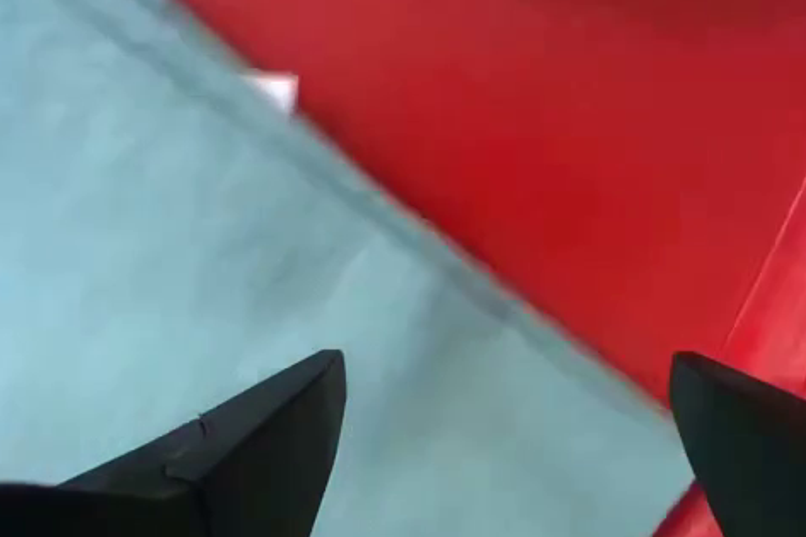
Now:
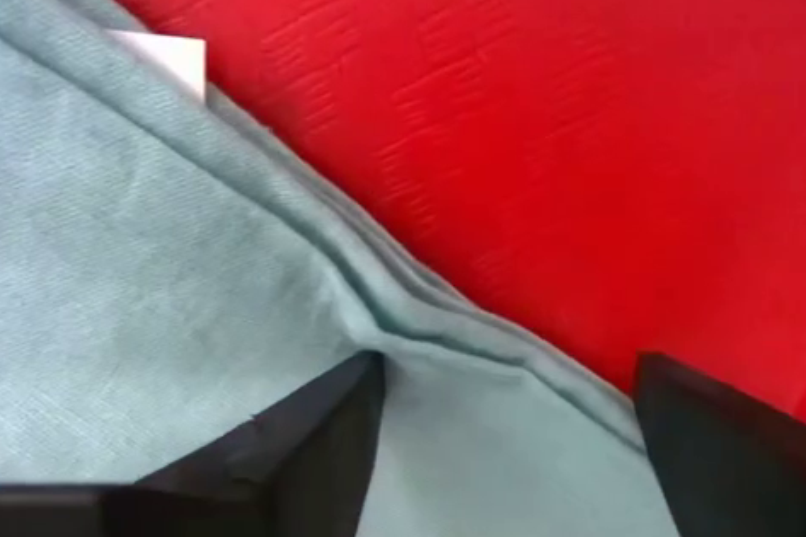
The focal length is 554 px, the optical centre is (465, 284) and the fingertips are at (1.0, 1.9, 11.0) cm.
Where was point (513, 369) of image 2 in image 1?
[496, 322]
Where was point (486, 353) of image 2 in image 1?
[477, 307]
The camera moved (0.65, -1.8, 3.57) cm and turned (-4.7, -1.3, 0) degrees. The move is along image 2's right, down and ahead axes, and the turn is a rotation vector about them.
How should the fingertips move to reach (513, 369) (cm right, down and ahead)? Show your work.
Same point in image 1: (496, 322)
Lens distortion: small
With the camera's turn undone = (496, 322) rotated by (4.7, 1.3, 0) degrees = (509, 277)
Parallax in y = 277 - 369 = -92 px
Pixels from centre = 277 - 284 = -7 px
Depth = (focal length × move down - pixels from centre × move ahead) / parallax = (554 × (-1.8) - (-7) × 3.57) / (-92) = (-997.2 - (-24.99)) / (-92) = -972.21 / (-92) = 10.6 cm
Right of the camera = (x - centre x) × depth / focal length = (513 - 465) × 10.6 / 554 = 0.9 cm
Down from the camera = (y - centre y) × depth / focal length = (369 - 284) × 10.6 / 554 = 1.6 cm
Offset = (right, down, depth) - fingertips = (0.9, 1.6, 10.6) - (1.0, 1.9, 11.0) = (-0.1, -0.3, -0.4) cm
Between the fingers? yes
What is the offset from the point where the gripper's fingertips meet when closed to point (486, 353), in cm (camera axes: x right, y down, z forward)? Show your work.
Same point in image 1: (477, 307)
Lens distortion: small
With the camera's turn undone = (477, 307) rotated by (4.7, 1.3, 0) degrees = (490, 262)
Parallax in y = 262 - 353 = -91 px
Pixels from centre = 262 - 284 = -22 px
Depth = (focal length × move down - pixels from centre × move ahead) / parallax = (554 × (-1.8) - (-22) × 3.57) / (-91) = (-997.2 - (-78.54)) / (-91) = -918.66 / (-91) = 10.1 cm
Right of the camera = (x - centre x) × depth / focal length = (486 - 465) × 10.1 / 554 = 0.4 cm
Down from the camera = (y - centre y) × depth / focal length = (353 - 284) × 10.1 / 554 = 1.3 cm
Offset = (right, down, depth) - fingertips = (0.4, 1.3, 10.1) - (1.0, 1.9, 11.0) = (-0.6, -0.6, -0.9) cm
Between the fingers? yes
